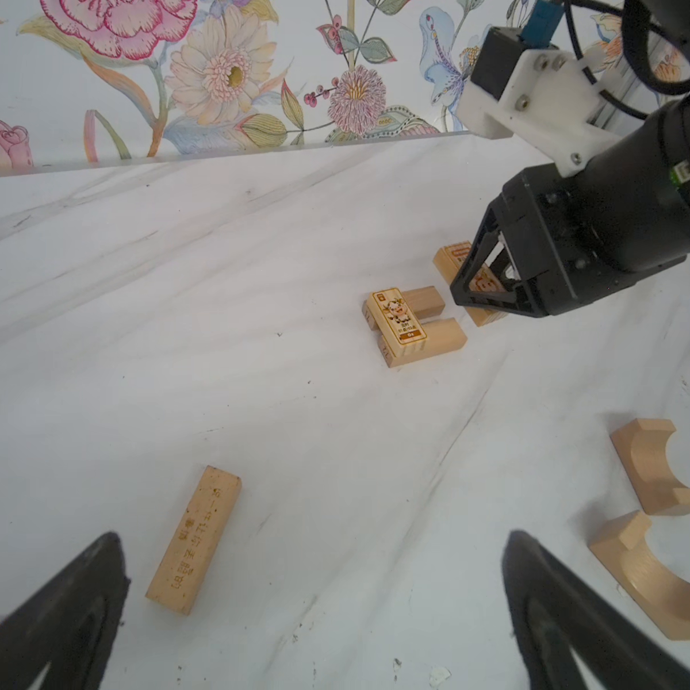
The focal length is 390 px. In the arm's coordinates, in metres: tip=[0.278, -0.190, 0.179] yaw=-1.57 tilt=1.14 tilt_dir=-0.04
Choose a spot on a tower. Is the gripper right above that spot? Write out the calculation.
Tower: pixel (402, 325)
Where the gripper would land: (285, 621)
Error right in the image: about 0.090 m
Error up in the image: about 0.192 m
Image right, in the arm's axes = (cos(yaw), sin(yaw)) = (cos(-1.57), sin(-1.57)) = (0.001, -1.000)
Image up, in the arm's axes = (-sin(yaw), cos(yaw)) = (1.000, 0.001)
Move = error right * image right + error up * image up = 0.090 * (0.001, -1.000) + 0.192 * (1.000, 0.001) = (0.192, -0.090) m
New position = tip + move = (0.278, -0.190) + (0.192, -0.090) = (0.470, -0.280) m
Distance to move = sqrt(0.192^2 + (-0.090)^2) = 0.212 m
Lined up (within 0.02 m)? 0.212 >= 0.02, so no
